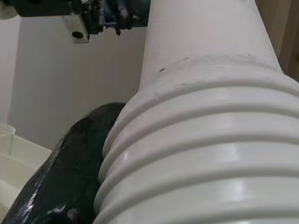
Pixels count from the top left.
Of pixel [84, 23] and pixel [269, 81], the more remote from the camera is pixel [84, 23].
In camera coordinates, pixel [80, 168] has a depth of 2.7 in.
From the viewpoint of this photo, pixel [76, 35] is 6.5 in away.
Measured point to point, pixel [269, 81] and pixel [139, 130] are 1.0 in apart.
The actual distance between pixel [76, 35] and pixel [80, 168] is close to 4.3 in.
The distance between the camera and pixel [139, 130] comes out to 2.4 in.
